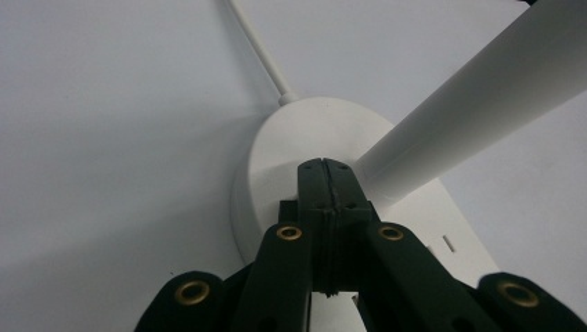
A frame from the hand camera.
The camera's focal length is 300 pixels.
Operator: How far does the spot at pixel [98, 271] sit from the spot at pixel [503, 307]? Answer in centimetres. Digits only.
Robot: 11.8
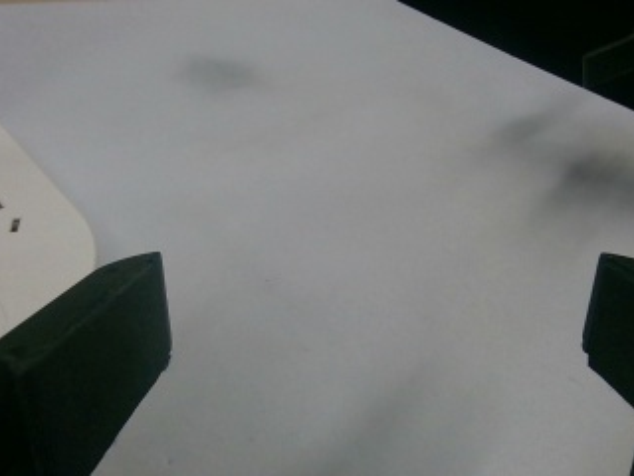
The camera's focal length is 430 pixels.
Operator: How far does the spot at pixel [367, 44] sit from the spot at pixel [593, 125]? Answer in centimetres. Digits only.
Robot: 25.1
